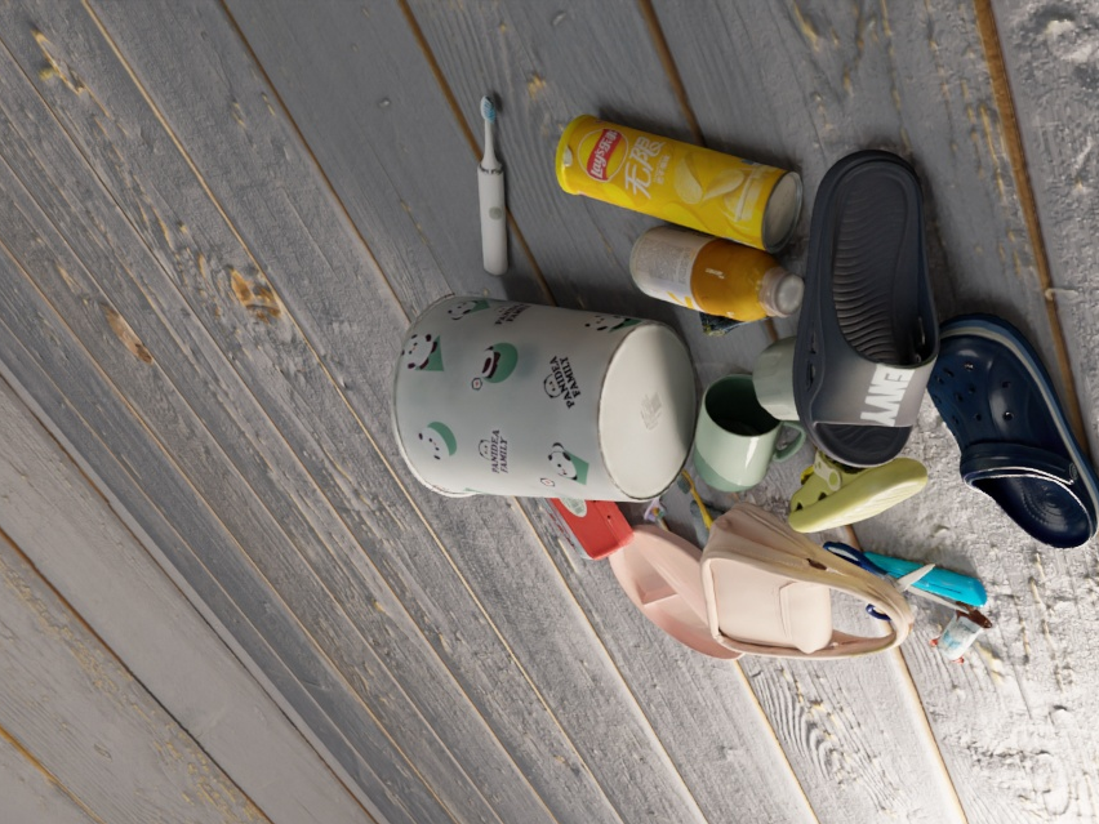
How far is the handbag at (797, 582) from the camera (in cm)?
131.7
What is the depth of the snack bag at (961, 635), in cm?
128.0
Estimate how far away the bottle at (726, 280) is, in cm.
105.3
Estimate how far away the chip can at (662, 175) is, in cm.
102.8
